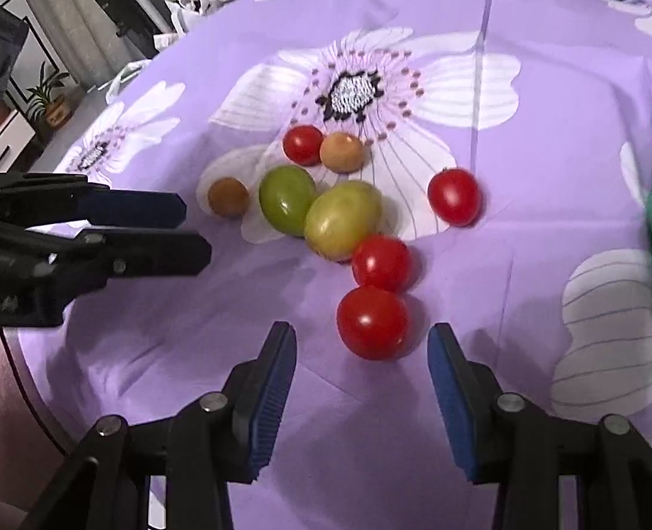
**Please determine how far apart the spot at pixel (417, 372) and the spot at pixel (265, 390) are. (in cm) Leave out the unit.**
7.5

**Which of the spot at pixel (285, 109) and the spot at pixel (91, 102) is at the front, depth-wise?**
spot at pixel (285, 109)

**Depth check: is the spot at pixel (377, 371) in front of the spot at pixel (197, 432) from the camera's point of view? Yes or no?**
no

**Between the spot at pixel (597, 213) and the spot at pixel (265, 390), which is nearer the lens?**
spot at pixel (265, 390)

**Tell me the distance from the viewpoint to the spot at pixel (417, 372). (in cm) Leave out the unit.**
14.1

**From the spot at pixel (597, 213), how far is the spot at pixel (377, 371)? (in cm) Leave out the unit.**
12.2

